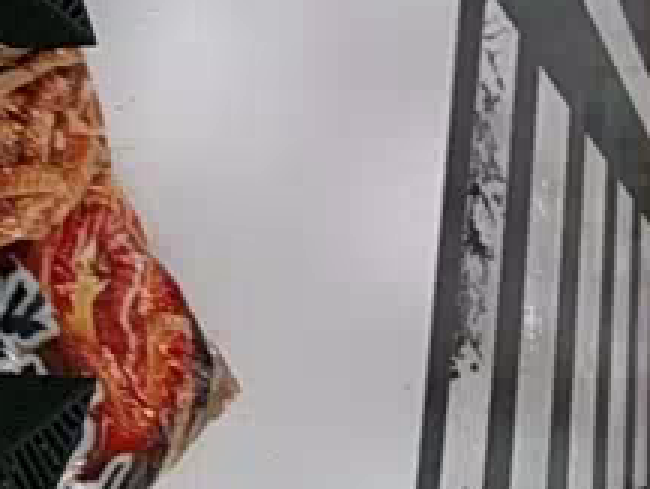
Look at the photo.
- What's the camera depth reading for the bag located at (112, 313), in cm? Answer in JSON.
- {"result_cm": 28}
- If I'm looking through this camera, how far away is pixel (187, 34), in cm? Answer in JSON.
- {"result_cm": 39}
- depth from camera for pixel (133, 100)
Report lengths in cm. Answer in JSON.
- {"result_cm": 35}
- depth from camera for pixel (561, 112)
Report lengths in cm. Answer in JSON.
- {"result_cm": 362}
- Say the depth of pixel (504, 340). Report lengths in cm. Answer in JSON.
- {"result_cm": 288}
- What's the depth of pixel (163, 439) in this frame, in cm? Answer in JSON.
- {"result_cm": 31}
